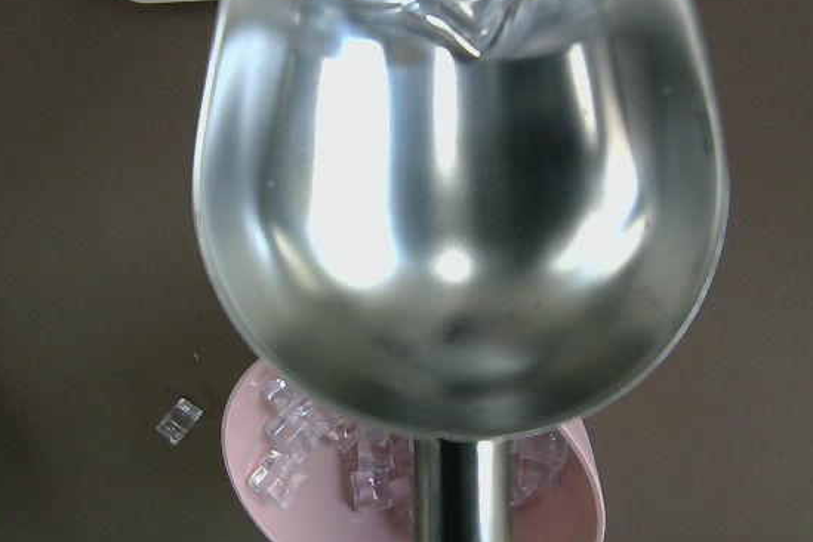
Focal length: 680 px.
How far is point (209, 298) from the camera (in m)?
0.455
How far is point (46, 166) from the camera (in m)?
0.444
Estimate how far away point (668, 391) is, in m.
0.383
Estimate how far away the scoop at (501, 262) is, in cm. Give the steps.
Real span ≈ 10.3 cm
Edge pixels: (205, 262), (717, 262)
Span in pixels = 717 − 205 = 512 px
Distance from the camera = focal length × real span ÷ span in pixels = 680 × 10.3 ÷ 512 = 13.7 cm
